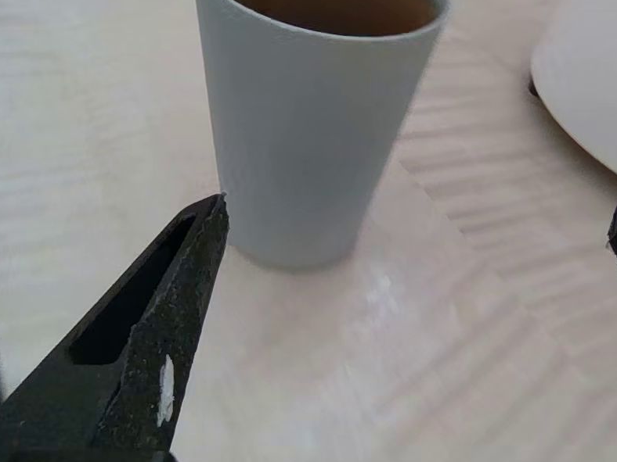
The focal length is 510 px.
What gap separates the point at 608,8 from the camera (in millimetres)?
236

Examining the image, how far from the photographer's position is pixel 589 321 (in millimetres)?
210

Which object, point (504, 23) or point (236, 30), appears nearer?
point (236, 30)

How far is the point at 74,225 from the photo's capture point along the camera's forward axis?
0.217 m

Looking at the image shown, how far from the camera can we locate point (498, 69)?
1.114 feet

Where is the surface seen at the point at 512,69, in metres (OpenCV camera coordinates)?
(0.143, -0.113, 0.342)

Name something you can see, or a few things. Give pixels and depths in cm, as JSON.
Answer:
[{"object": "cup", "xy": [312, 101], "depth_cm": 14.0}]

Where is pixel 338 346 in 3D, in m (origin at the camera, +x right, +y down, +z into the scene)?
(0.012, 0.044, 0.193)

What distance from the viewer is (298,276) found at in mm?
212

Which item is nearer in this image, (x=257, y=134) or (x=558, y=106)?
(x=257, y=134)

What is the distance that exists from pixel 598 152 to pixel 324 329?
0.597ft

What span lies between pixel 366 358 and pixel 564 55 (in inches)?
8.07

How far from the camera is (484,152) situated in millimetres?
279

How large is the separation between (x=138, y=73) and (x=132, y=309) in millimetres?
227

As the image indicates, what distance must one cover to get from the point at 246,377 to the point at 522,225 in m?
0.152

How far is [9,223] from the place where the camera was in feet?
0.701

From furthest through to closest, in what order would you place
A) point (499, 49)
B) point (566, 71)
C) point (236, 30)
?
point (499, 49)
point (566, 71)
point (236, 30)

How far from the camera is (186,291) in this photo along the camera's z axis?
0.321ft
